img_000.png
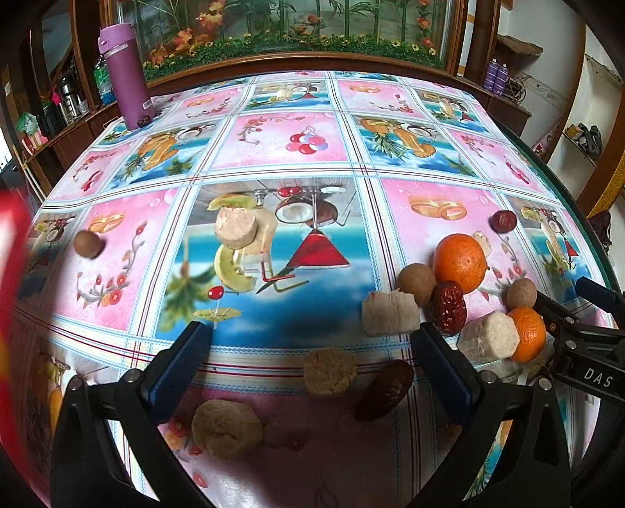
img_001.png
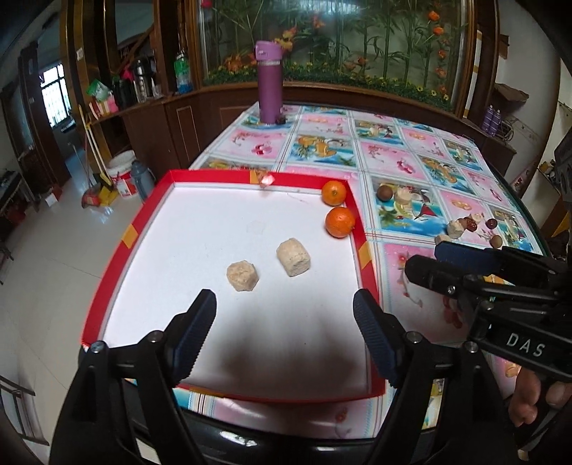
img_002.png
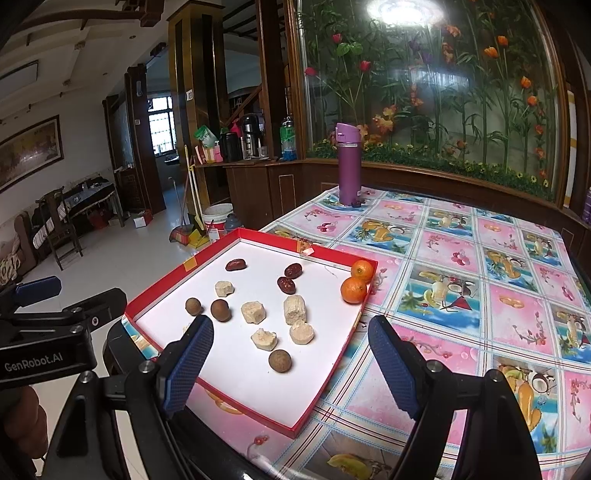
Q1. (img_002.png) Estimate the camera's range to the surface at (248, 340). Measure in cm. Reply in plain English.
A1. I'd estimate 23.8 cm.

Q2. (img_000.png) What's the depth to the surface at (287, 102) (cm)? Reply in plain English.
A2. 28.7 cm, roughly.

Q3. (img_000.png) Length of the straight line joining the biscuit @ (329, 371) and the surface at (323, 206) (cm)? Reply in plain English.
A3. It's about 10.7 cm.

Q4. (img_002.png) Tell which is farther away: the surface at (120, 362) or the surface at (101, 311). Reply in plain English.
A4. Probably the surface at (120, 362).

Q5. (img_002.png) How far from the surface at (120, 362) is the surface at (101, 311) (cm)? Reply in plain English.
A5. Around 18.3 cm.

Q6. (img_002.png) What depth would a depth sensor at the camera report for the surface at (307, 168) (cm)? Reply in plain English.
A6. Around 153.5 cm.

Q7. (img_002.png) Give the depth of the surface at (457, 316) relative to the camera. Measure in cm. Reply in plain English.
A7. Somewhere near 24.6 cm.

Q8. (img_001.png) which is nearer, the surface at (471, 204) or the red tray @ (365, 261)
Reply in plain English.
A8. The red tray @ (365, 261) is nearer the lens.

